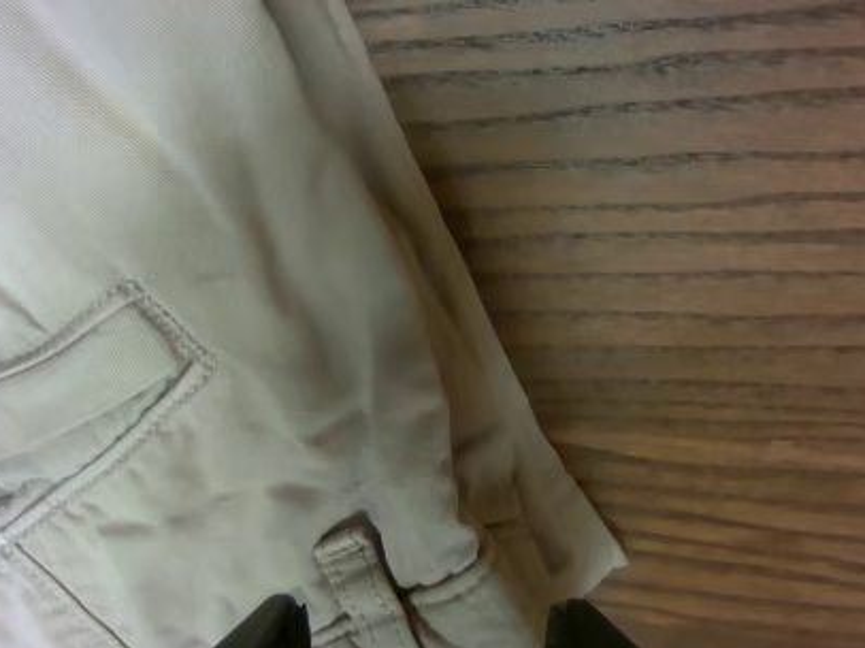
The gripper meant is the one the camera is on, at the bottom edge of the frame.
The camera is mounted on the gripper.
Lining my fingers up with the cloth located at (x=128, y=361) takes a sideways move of 0.073m to the left.
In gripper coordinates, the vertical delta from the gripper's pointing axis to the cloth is 0.005m up.
